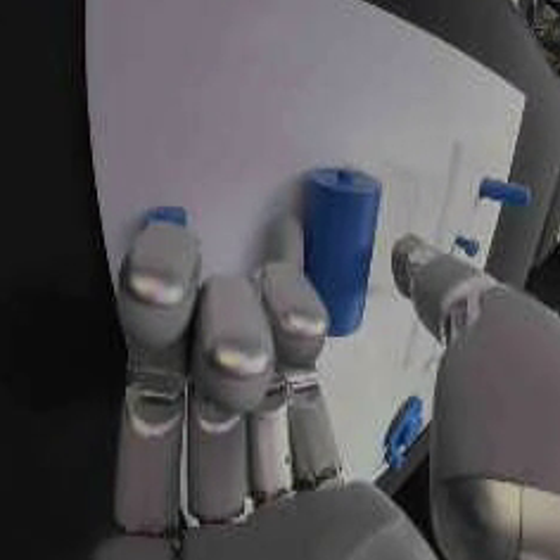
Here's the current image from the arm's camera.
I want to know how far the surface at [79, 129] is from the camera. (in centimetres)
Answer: 9.2 cm.
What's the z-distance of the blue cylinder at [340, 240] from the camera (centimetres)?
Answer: 13.0 cm.
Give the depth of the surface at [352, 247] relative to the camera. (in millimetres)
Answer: 132 mm.
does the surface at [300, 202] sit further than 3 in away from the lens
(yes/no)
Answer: Yes.
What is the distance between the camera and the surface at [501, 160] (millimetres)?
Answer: 269 mm.
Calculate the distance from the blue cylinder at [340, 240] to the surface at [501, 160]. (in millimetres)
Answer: 261 mm.
